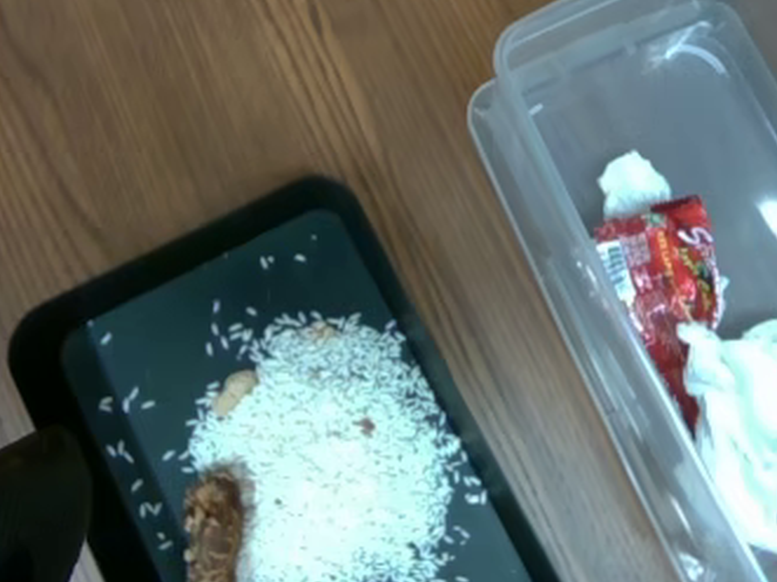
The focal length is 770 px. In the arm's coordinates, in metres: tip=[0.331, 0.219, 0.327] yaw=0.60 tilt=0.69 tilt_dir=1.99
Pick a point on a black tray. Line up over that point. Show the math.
Black tray: at (116, 339)
Going straight down, the gripper lands at: (365, 397)
Gap right in the picture ≈ -0.133 m
Gap up in the picture ≈ 0.028 m
Picture right, in the arm's axes = (cos(yaw), sin(yaw)) = (cos(0.60), sin(0.60)) = (0.825, 0.565)
Picture up, in the arm's axes = (-sin(yaw), cos(yaw)) = (-0.565, 0.825)
Move = gap right × picture right + gap up × picture up = -0.133 × (0.825, 0.565) + 0.028 × (-0.565, 0.825) = (-0.126, -0.052) m
New position = tip + move = (0.331, 0.219) + (-0.126, -0.052) = (0.205, 0.167) m
Distance to move = √((-0.126)² + (-0.052)²) = 0.136 m
Lined up before the move (within 0.02 m)? 0.136 ≥ 0.02, so no
